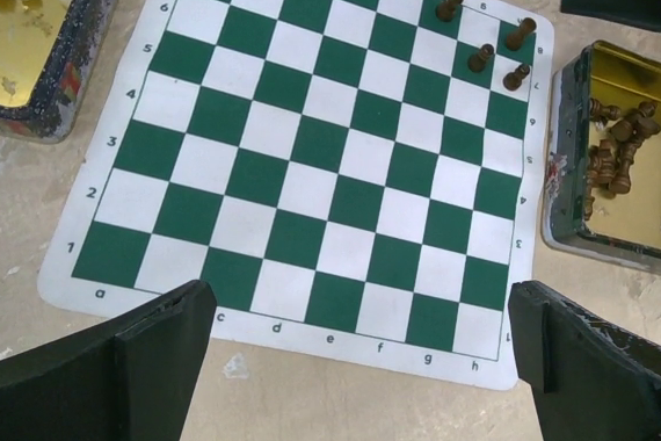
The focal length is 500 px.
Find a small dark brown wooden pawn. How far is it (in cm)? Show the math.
Location: (528, 26)
Opposite edges: (507, 48), (534, 21)
Apparent size = sqrt((534 - 507)^2 + (48 - 21)^2) = 38 px
Actual size ≈ 3.2 cm
Depth = focal length * actual size / apparent size = 500 * 3.2 / 38 = 42.1 cm
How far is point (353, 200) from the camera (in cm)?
37.1
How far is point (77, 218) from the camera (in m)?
0.32
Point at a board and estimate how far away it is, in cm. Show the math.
Location: (312, 168)
Opposite edges: (106, 103), (541, 185)
Apparent size = sqrt((541 - 106)^2 + (185 - 103)^2) = 443 px
Actual size ≈ 33.5 cm
Depth = focal length * actual size / apparent size = 500 * 33.5 / 443 = 37.8 cm
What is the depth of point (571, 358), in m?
0.11
